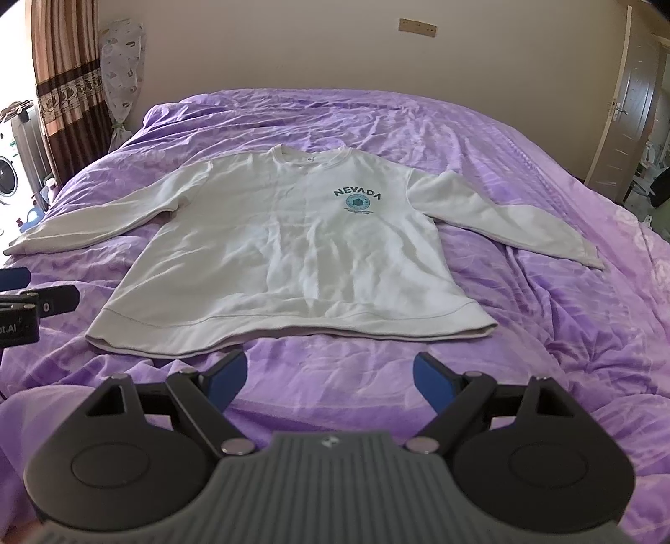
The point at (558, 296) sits 444 millimetres from the camera.
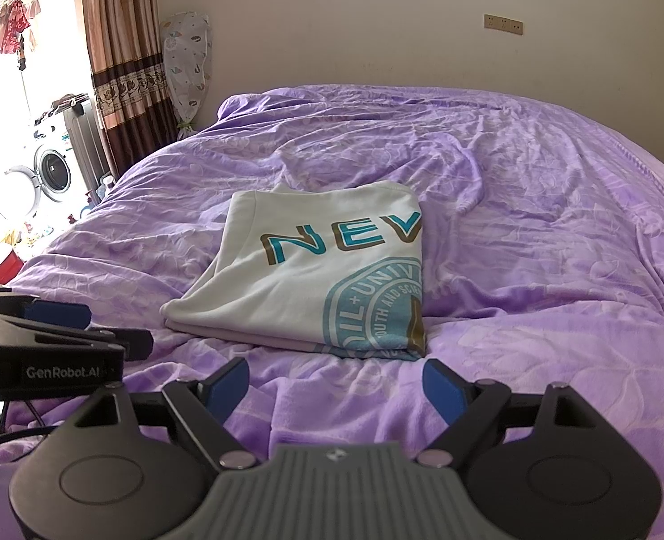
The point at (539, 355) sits 239 millimetres from the camera.
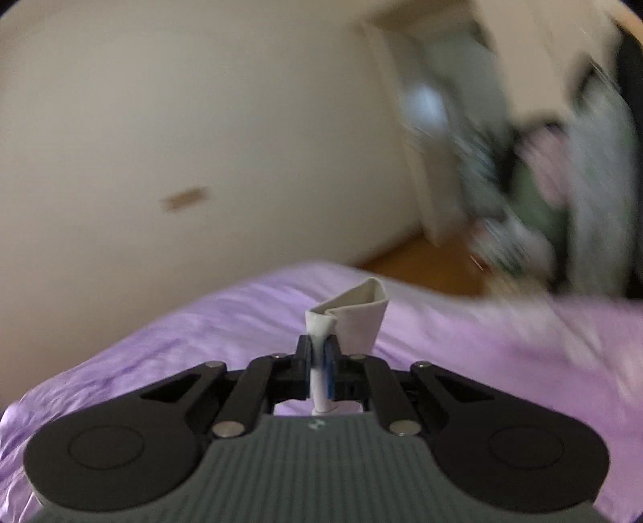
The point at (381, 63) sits 2071 millimetres from the camera.
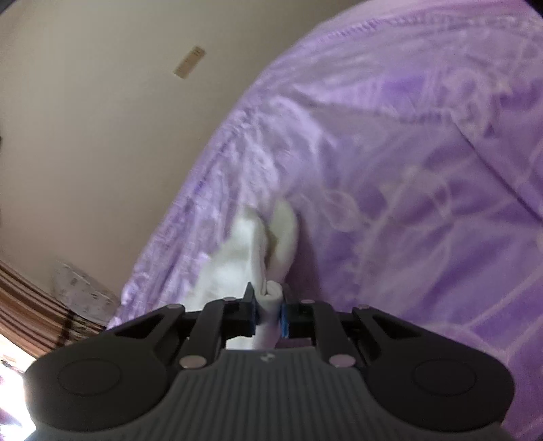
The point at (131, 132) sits 1553 millimetres from the camera.
